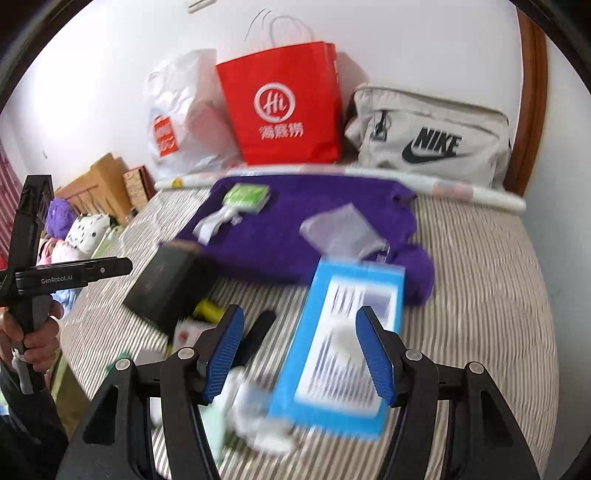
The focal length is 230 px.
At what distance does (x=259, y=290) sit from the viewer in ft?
0.945

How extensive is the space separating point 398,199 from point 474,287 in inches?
6.61

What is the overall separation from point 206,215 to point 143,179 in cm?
64.9

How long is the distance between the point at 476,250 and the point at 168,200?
65.8cm

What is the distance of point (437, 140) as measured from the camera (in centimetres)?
31.4

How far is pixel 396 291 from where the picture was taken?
0.633 ft

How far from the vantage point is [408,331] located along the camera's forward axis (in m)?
0.221

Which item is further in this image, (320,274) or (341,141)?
(341,141)

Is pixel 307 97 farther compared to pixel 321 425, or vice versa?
pixel 307 97

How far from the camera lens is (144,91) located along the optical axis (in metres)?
0.364

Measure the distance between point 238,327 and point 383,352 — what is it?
2.69 inches

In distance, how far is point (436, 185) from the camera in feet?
1.105

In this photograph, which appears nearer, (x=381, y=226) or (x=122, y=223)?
(x=381, y=226)

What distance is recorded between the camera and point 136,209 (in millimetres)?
681

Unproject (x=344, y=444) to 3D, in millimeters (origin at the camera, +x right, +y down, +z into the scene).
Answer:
(41, 182, 154)

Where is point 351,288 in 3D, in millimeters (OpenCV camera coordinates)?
(47, 33, 202)

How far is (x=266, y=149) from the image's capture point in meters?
0.469
